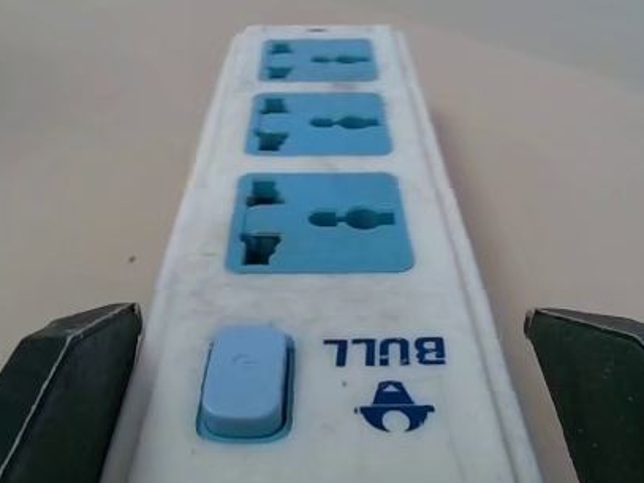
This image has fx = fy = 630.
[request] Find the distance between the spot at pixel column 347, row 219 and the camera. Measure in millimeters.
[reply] Roughly 122 millimeters from the viewpoint.
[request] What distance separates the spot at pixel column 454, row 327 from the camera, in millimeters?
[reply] Around 95 millimeters.
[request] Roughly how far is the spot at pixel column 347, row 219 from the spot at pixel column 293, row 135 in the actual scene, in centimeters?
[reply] About 3.3 centimeters.
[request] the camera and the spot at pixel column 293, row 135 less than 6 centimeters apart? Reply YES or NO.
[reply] NO.
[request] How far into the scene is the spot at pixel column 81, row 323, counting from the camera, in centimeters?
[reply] I'd say 8.0 centimeters.
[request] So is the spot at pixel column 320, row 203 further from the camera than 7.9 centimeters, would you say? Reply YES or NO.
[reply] YES.
